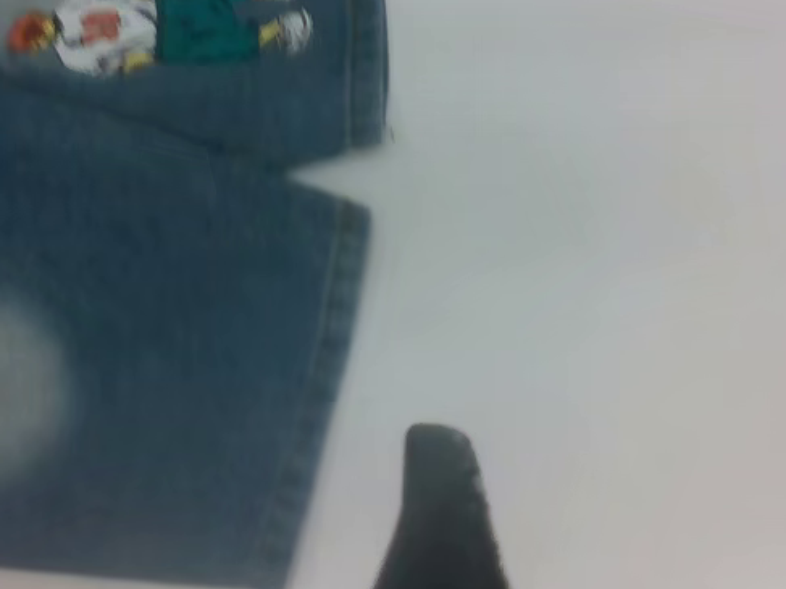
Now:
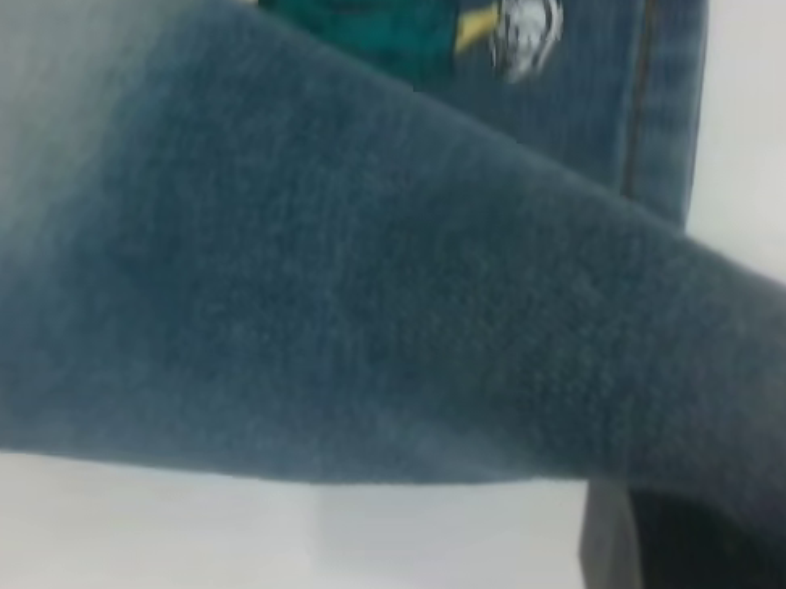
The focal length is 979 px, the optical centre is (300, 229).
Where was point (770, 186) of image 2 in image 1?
[460, 64]
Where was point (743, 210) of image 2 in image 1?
[448, 78]
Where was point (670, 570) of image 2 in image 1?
on the gripper
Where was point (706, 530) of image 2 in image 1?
on the gripper
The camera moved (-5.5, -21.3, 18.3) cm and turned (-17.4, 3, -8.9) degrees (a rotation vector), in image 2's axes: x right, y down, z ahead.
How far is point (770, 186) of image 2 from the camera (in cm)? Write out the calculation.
Match in image 1: (460, 64)
Lens distortion: small
Without the rotation = (460, 64) rotated by (17.4, -3, 8.9) degrees = (471, -238)
Shift in y = -238 - 186 = -424 px
Pixels from centre = -238 - 229 = -467 px
Depth = (focal length × move down - pixels from centre × move ahead) / shift = (979 × (-21.3) - (-467) × 18.3) / (-424) = (-20852.7 - (-8546.1)) / (-424) = -12306.6 / (-424) = 29.0 cm
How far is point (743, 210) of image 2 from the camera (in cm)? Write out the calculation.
Match in image 1: (448, 78)
Lens distortion: small
Without the rotation = (448, 78) rotated by (17.4, -3, 8.9) degrees = (455, -224)
Shift in y = -224 - 210 = -434 px
Pixels from centre = -224 - 229 = -453 px
Depth = (focal length × move down - pixels from centre × move ahead) / shift = (979 × (-21.3) - (-453) × 18.3) / (-434) = (-20852.7 - (-8289.9)) / (-434) = -12562.8 / (-434) = 28.9 cm
